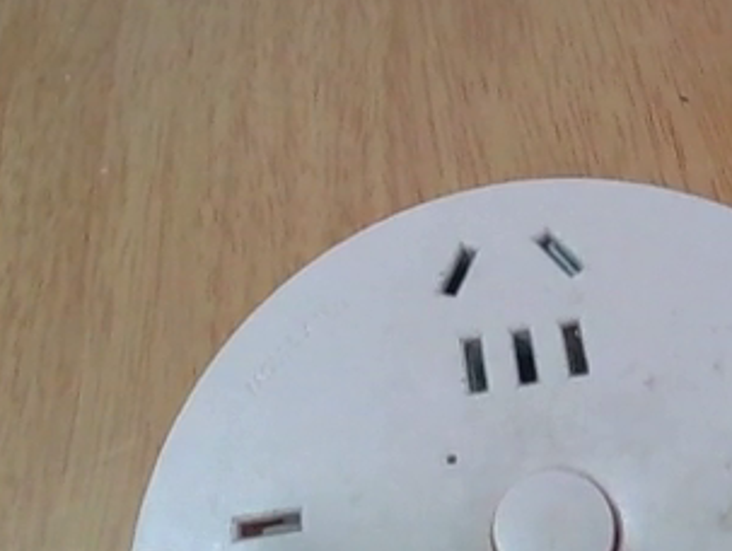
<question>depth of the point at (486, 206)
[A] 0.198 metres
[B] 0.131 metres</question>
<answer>B</answer>
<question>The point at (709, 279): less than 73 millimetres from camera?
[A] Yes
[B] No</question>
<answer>B</answer>
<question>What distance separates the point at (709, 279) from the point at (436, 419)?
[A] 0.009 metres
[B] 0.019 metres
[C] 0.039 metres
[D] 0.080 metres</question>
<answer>C</answer>
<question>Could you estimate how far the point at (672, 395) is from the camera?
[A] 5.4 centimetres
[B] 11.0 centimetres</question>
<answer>B</answer>
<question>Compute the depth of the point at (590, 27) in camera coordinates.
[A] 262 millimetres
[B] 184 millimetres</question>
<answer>B</answer>
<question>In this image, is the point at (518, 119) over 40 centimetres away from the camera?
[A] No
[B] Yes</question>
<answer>A</answer>
